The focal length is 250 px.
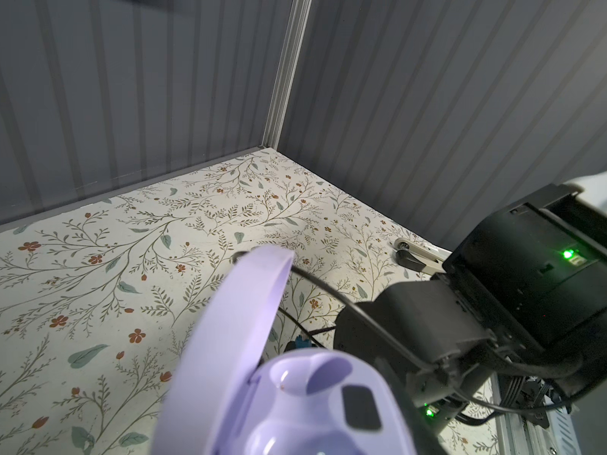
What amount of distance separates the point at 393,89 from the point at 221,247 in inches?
22.25

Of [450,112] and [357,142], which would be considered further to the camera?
[357,142]

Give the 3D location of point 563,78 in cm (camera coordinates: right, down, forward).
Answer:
(53.7, -28.8, 49.7)

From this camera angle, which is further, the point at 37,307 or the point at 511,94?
the point at 511,94

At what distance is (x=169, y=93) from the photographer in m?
0.506

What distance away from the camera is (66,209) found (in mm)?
418

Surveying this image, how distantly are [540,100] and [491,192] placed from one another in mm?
206

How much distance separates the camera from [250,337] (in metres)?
0.063

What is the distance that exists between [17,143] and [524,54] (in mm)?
893

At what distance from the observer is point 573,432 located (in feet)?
1.278

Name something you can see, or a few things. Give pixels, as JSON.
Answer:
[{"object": "open charging case", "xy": [307, 401]}]

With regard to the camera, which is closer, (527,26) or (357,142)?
(527,26)

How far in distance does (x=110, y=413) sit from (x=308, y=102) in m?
0.764

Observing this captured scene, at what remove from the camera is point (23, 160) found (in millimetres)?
375

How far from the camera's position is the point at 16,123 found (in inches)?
13.79

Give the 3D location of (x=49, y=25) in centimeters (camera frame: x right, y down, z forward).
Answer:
(-31.2, -23.4, 33.0)

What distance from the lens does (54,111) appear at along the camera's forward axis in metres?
0.376

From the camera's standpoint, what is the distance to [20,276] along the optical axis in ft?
1.070
